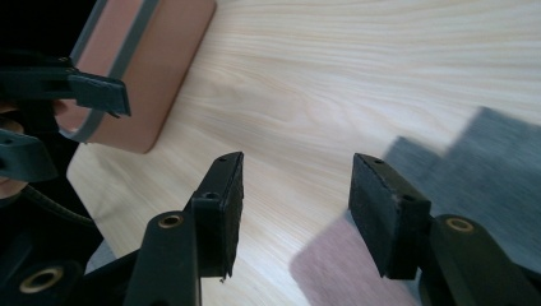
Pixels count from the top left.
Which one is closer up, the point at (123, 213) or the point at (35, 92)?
the point at (35, 92)
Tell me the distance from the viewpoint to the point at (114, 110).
19 centimetres
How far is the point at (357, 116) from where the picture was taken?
21 centimetres
